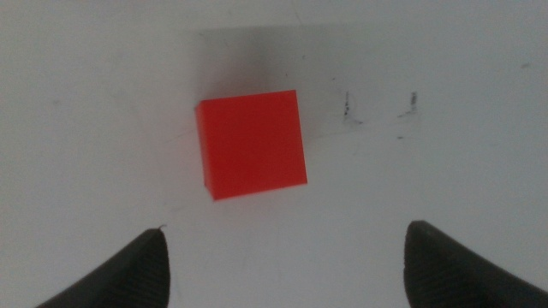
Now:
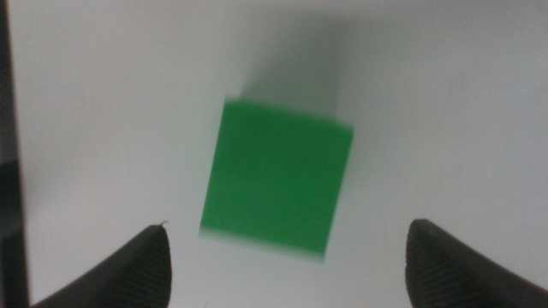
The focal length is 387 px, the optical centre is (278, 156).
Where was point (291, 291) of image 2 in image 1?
out of view
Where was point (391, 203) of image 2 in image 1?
out of view
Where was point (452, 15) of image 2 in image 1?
out of view
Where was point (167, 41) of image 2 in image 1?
out of view
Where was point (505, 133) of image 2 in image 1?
out of view
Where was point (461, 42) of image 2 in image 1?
out of view
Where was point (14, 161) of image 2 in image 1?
out of view
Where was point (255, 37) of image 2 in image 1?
out of view
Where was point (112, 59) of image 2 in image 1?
out of view
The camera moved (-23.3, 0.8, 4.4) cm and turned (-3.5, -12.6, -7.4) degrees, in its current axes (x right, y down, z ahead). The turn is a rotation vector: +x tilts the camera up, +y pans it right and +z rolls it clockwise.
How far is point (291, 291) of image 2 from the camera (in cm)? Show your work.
In image 1: out of view, so can't triangulate
Depth ~ 20.5 cm
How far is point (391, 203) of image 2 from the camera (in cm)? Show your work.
In image 1: out of view, so can't triangulate
Depth ~ 19.7 cm
